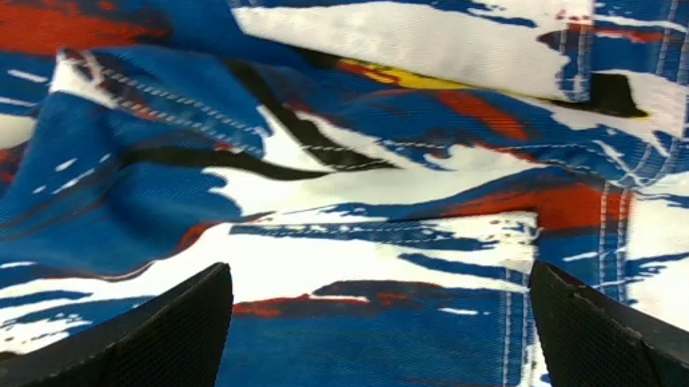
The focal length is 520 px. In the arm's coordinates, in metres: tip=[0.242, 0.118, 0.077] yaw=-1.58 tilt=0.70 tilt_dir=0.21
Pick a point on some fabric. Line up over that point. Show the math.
Fabric: pixel (224, 120)
Where the gripper would land: (406, 226)
Offset right in the picture ≈ -0.059 m
Offset up in the picture ≈ 0.042 m
Picture right, in the arm's axes = (cos(yaw), sin(yaw)) = (cos(-1.58), sin(-1.58)) = (-0.009, -1.000)
Picture up, in the arm's axes = (-sin(yaw), cos(yaw)) = (1.000, -0.009)
Move = offset right × picture right + offset up × picture up = -0.059 × (-0.009, -1.000) + 0.042 × (1.000, -0.009) = (0.043, 0.059) m
Target = tip + move = (0.242, 0.118) + (0.043, 0.059) = (0.285, 0.177) m
Distance to move = √(0.043² + 0.059²) = 0.073 m
Lined up already (within 0.02 m)? 0.073 ≥ 0.02, so no
